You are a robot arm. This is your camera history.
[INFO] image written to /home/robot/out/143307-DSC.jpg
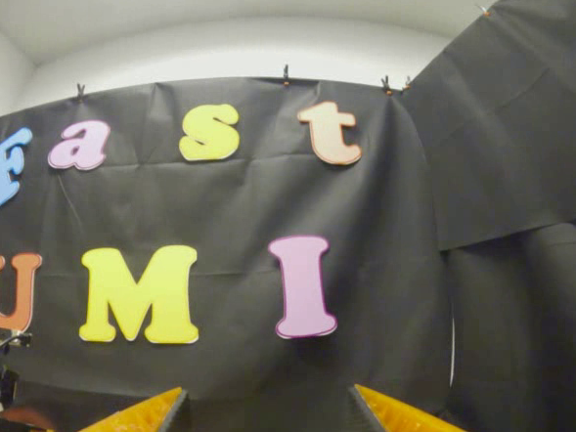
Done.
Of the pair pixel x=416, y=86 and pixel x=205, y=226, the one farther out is pixel x=416, y=86.
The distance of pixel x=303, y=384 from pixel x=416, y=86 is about 1206 millimeters.
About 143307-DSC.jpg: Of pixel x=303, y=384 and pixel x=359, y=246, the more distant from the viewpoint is pixel x=359, y=246.
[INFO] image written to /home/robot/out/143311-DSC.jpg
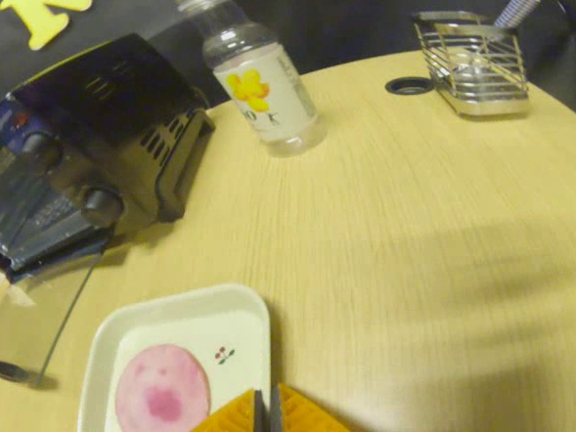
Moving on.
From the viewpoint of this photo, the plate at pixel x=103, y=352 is 177 millimeters away.
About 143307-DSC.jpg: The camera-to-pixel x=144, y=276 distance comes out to 783 millimeters.
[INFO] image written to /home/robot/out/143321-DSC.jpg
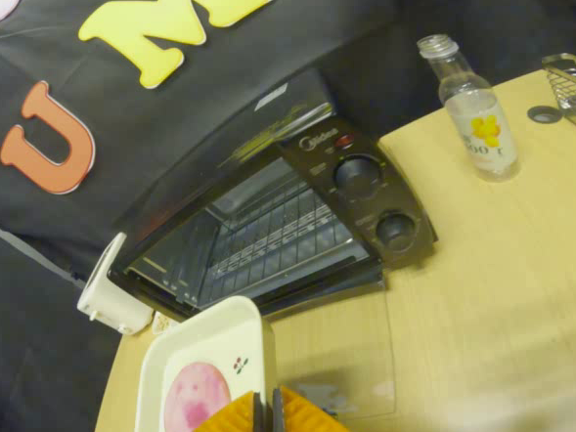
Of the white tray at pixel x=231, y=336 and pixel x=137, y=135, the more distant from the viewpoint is pixel x=137, y=135.
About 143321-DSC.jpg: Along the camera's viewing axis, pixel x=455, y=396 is 189 millimeters out.
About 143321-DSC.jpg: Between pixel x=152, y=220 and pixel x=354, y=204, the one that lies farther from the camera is pixel x=152, y=220.
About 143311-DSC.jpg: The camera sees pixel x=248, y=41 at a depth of 201 millimeters.
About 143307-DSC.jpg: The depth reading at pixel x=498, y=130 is 661 millimeters.
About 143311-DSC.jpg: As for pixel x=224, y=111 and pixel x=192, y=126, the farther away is pixel x=224, y=111.
